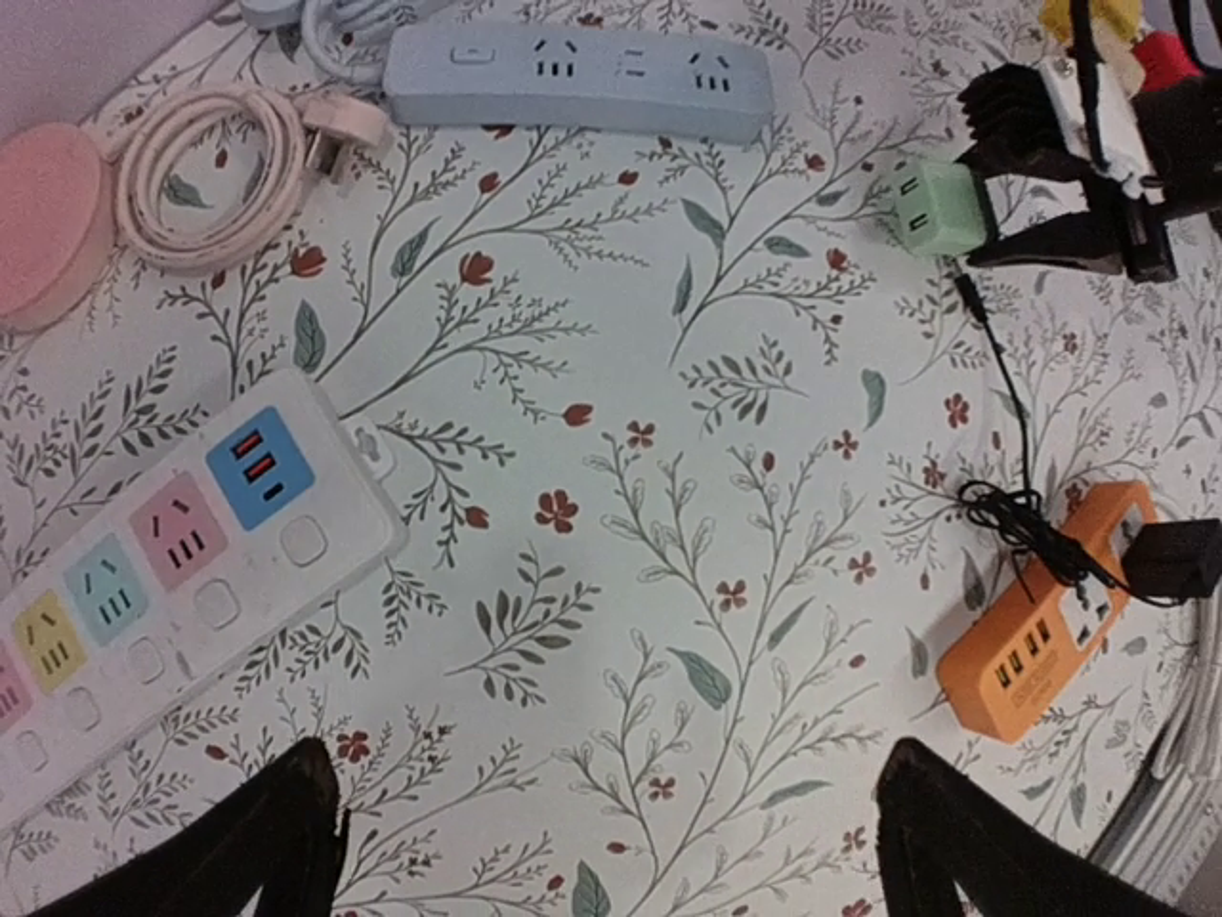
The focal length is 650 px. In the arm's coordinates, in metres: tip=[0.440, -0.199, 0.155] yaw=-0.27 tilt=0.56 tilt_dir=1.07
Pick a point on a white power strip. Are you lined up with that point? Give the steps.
White power strip: at (260, 516)
Where the gripper would land: (550, 628)
Gap right in the image ≈ -0.107 m
Gap up in the image ≈ 0.041 m
Image right, in the arm's axes = (cos(yaw), sin(yaw)) = (cos(-0.27), sin(-0.27)) = (0.964, -0.267)
Image up, in the arm's axes = (-sin(yaw), cos(yaw)) = (0.267, 0.964)
Move = gap right × image right + gap up × image up = -0.107 × (0.964, -0.267) + 0.041 × (0.267, 0.964) = (-0.092, 0.068) m
New position = tip + move = (0.440, -0.199) + (-0.092, 0.068) = (0.348, -0.131) m
Length of the move = √((-0.092)² + 0.068²) = 0.114 m
Lined up (within 0.02 m)? 0.114 ≥ 0.02, so no
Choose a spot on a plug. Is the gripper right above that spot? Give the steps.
Plug: at (944, 211)
Where the gripper would land: (550, 628)
Gap right in the image ≈ 0.170 m
Gap up in the image ≈ 0.179 m
Image right, in the arm's axes = (cos(yaw), sin(yaw)) = (cos(-0.27), sin(-0.27)) = (0.964, -0.267)
Image up, in the arm's axes = (-sin(yaw), cos(yaw)) = (0.267, 0.964)
Move = gap right × image right + gap up × image up = 0.170 × (0.964, -0.267) + 0.179 × (0.267, 0.964) = (0.212, 0.127) m
New position = tip + move = (0.440, -0.199) + (0.212, 0.127) = (0.652, -0.072) m
Length of the move = √(0.212² + 0.127²) = 0.247 m
Lined up (within 0.02 m)? 0.247 ≥ 0.02, so no
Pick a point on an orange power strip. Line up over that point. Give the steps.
Orange power strip: at (1012, 663)
Where the gripper would land: (550, 628)
Gap right in the image ≈ 0.204 m
Gap up in the image ≈ -0.026 m
Image right, in the arm's axes = (cos(yaw), sin(yaw)) = (cos(-0.27), sin(-0.27)) = (0.964, -0.267)
Image up, in the arm's axes = (-sin(yaw), cos(yaw)) = (0.267, 0.964)
Move = gap right × image right + gap up × image up = 0.204 × (0.964, -0.267) + (-0.026) × (0.267, 0.964) = (0.190, -0.080) m
New position = tip + move = (0.440, -0.199) + (0.190, -0.080) = (0.630, -0.279) m
Length of the move = √(0.190² + (-0.080)²) = 0.206 m
Already lined up (within 0.02 m)? 0.206 ≥ 0.02, so no
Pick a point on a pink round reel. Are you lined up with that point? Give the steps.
Pink round reel: at (52, 277)
Where the gripper would land: (550, 628)
Gap right in the image ≈ -0.227 m
Gap up in the image ≈ 0.138 m
Image right, in the arm's axes = (cos(yaw), sin(yaw)) = (cos(-0.27), sin(-0.27)) = (0.964, -0.267)
Image up, in the arm's axes = (-sin(yaw), cos(yaw)) = (0.267, 0.964)
Move = gap right × image right + gap up × image up = -0.227 × (0.964, -0.267) + 0.138 × (0.267, 0.964) = (-0.182, 0.194) m
New position = tip + move = (0.440, -0.199) + (-0.182, 0.194) = (0.258, -0.005) m
Length of the move = √((-0.182)² + 0.194²) = 0.266 m
Lined up (within 0.02 m)? 0.266 ≥ 0.02, so no
